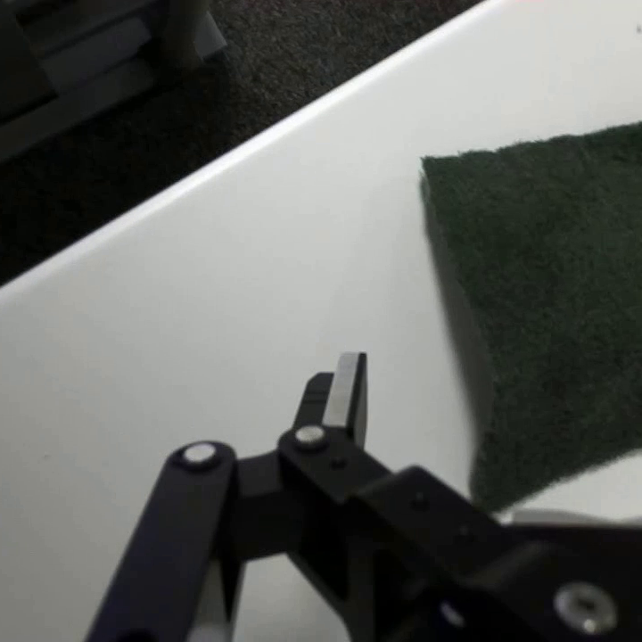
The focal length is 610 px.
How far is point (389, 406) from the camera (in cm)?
23.2
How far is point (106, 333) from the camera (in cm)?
18.9
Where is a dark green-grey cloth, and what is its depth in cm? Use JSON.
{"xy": [573, 230], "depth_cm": 23.0}
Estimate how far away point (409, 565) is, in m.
0.086
